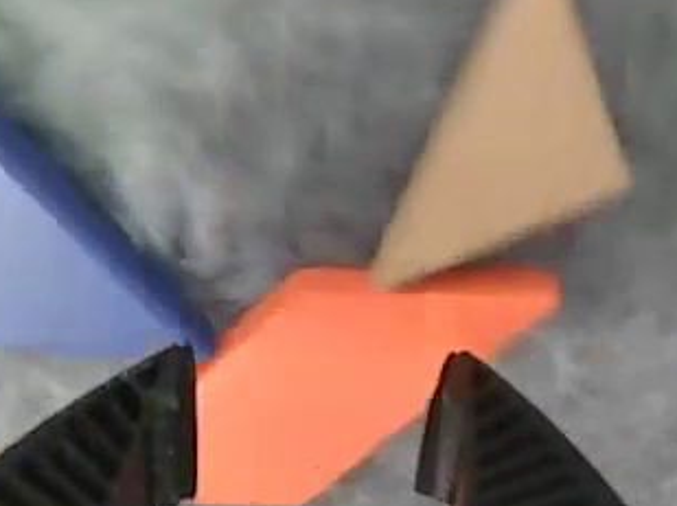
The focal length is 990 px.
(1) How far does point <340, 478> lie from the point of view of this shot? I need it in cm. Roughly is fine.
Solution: About 15 centimetres.
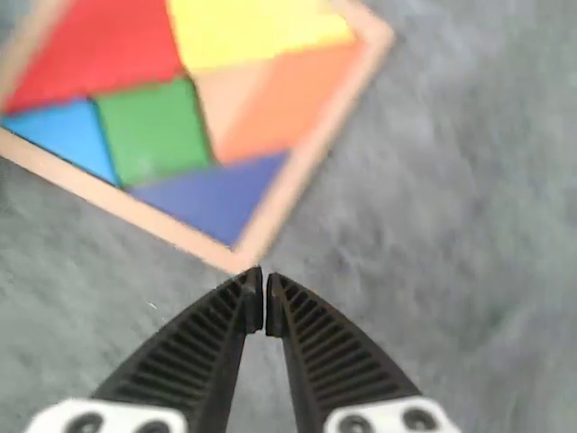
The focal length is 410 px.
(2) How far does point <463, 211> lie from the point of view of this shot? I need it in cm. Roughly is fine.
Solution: About 18 centimetres.
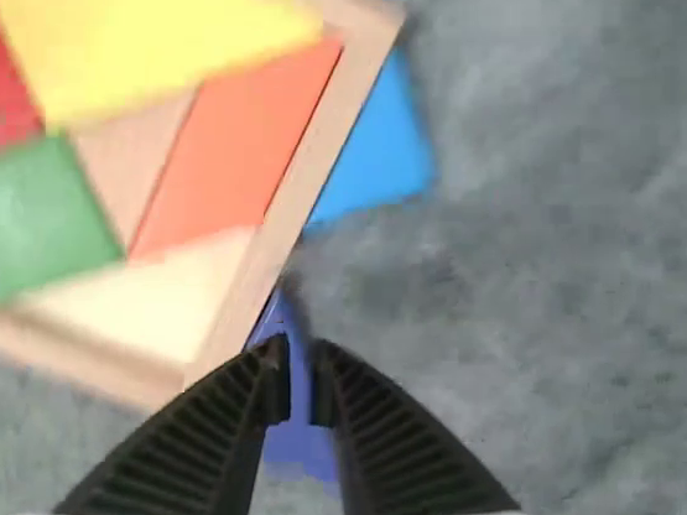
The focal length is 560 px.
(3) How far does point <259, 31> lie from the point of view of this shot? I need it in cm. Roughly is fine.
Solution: About 13 centimetres.
